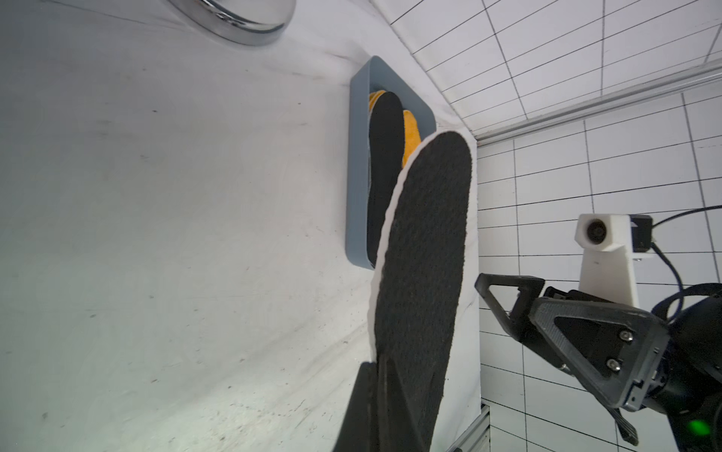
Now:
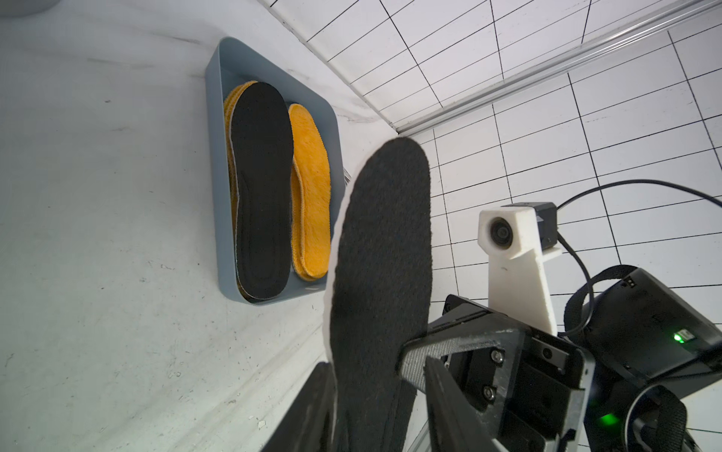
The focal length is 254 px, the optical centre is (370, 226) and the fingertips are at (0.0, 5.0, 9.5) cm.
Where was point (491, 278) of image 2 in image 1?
[584, 269]
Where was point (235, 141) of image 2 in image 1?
[371, 139]
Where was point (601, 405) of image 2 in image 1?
[692, 412]
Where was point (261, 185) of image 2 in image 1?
[382, 176]
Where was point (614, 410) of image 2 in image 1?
[705, 416]
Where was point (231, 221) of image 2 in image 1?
[367, 202]
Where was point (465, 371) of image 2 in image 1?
[586, 344]
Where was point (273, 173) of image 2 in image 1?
[390, 167]
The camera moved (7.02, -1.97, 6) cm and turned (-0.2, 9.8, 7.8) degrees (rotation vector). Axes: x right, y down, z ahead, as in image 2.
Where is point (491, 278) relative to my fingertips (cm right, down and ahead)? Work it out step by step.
Match in image 1: (584, 269)
Lens distortion: small
Without the rotation = (584, 269) rotated by (0.2, -9.8, -7.8) degrees = (522, 240)
Disparity in y = 240 - 278 = -38 px
Pixels from centre = 240 - 226 = 14 px
Depth = (focal length × move down - pixels from centre × move ahead) / disparity = (254 × (-1.97) - 14 × 6) / (-38) = (-500.38 - 84) / (-38) = -584.38 / (-38) = 15.4 cm
Right of the camera ≈ 7.3 cm
Down from the camera ≈ 3.0 cm
Offset = (right, down, depth) - fingertips = (7.3, 3.0, 15.4) - (0.0, 5.0, 9.5) = (7.3, -2.0, 5.9) cm
Between the fingers? no
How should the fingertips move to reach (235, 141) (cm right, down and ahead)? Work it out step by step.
Match in image 1: (371, 139)
Lens distortion: small
Without the rotation = (371, 139) rotated by (0.2, -9.8, -7.8) degrees = (315, 140)
Disparity in x = 315 - 235 = 80 px
Pixels from centre = 315 - 370 = -55 px
Depth = (focal length × move right - pixels from centre × move ahead) / disparity = (254 × 7.02 - (-55) × 6) / 80 = (1783.08 - (-330)) / 80 = 2113.08 / 80 = 26.4 cm
Right of the camera ≈ -14.1 cm
Down from the camera ≈ -8.3 cm
Offset = (right, down, depth) - fingertips = (-14.1, -8.3, 26.4) - (0.0, 5.0, 9.5) = (-14.1, -13.3, 16.9) cm
Between the fingers? no
